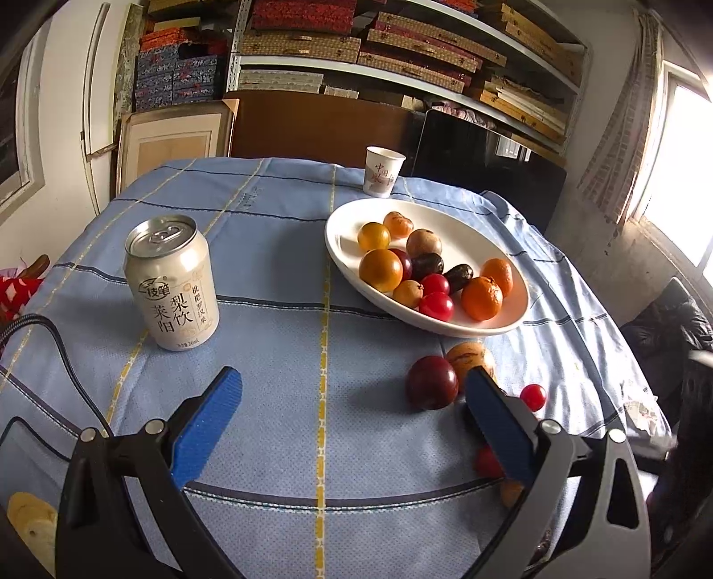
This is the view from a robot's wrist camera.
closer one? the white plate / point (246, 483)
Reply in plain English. The white plate and point (246, 483) differ in depth, and the closer of them is point (246, 483).
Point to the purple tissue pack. This image doesn't seem to have a purple tissue pack in it.
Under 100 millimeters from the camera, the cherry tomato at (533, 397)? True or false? false
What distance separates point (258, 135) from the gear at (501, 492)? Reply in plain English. This image doesn't seem to have a gear in it.
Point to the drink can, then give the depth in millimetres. (172, 283), 141 millimeters
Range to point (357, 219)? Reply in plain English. The range from the camera to point (357, 219) is 348 millimeters.
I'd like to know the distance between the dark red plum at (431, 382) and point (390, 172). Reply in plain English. The distance of the dark red plum at (431, 382) from point (390, 172) is about 390 millimeters.
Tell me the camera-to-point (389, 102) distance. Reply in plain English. The range from the camera to point (389, 102) is 1093 millimeters.
